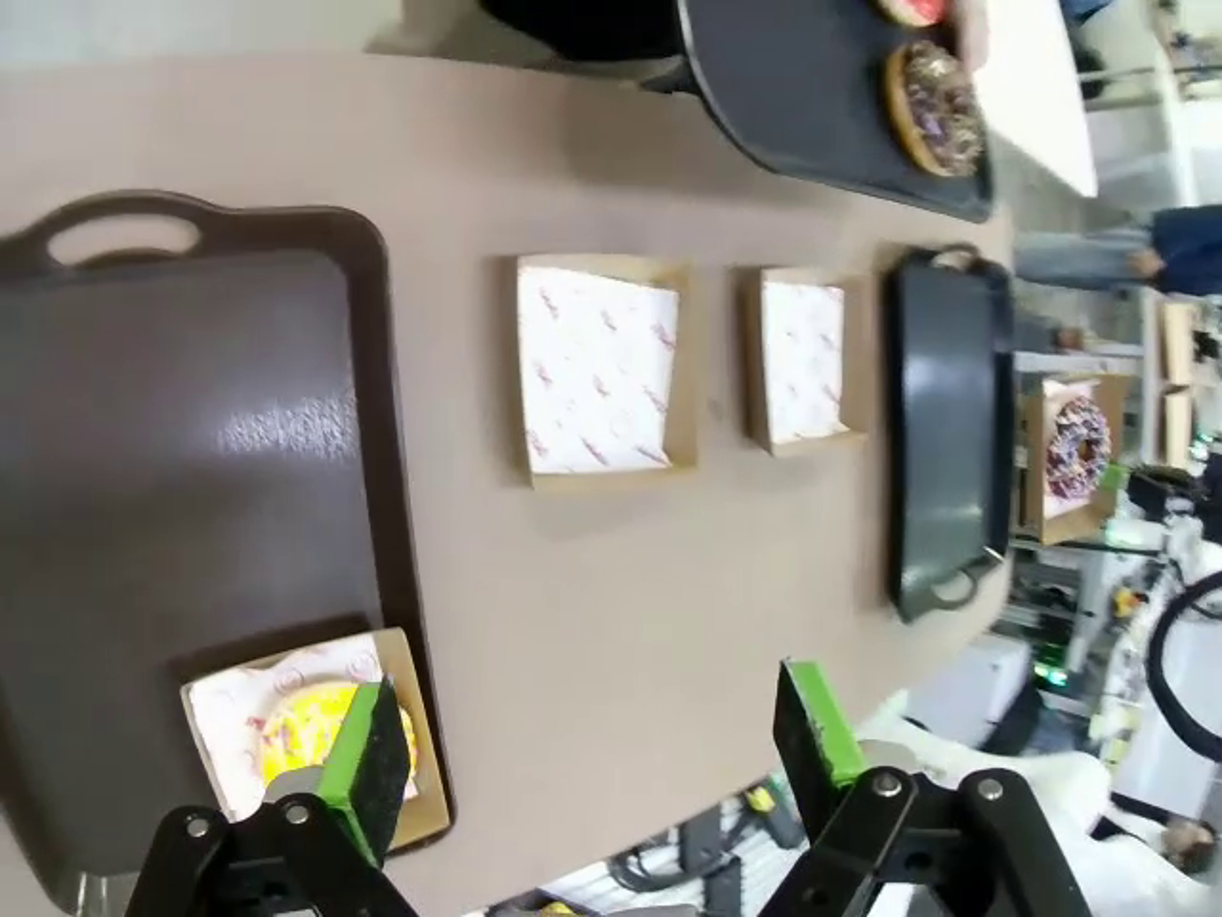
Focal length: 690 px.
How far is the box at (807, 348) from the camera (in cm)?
57.9
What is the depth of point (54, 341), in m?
0.27
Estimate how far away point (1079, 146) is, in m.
1.05
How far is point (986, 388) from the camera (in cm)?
76.7
